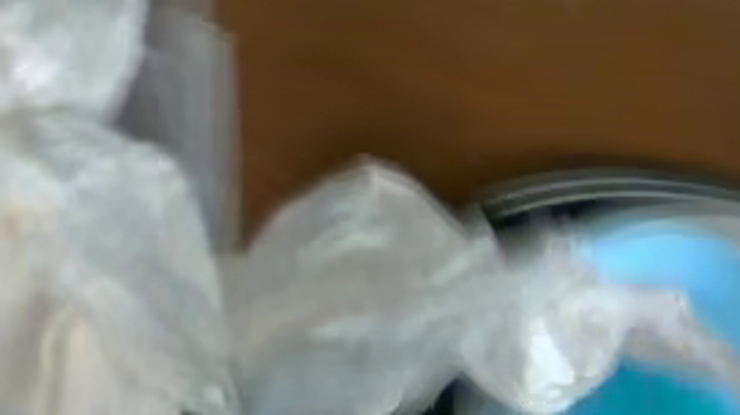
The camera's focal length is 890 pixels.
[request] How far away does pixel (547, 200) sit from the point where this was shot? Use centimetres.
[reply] About 34 cm.
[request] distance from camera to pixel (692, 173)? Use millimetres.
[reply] About 379 mm.
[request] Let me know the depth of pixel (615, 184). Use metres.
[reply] About 0.35 m.
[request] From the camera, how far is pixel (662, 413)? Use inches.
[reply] About 10 in.
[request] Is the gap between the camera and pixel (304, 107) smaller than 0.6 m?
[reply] Yes.
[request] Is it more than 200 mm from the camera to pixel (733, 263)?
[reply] Yes.
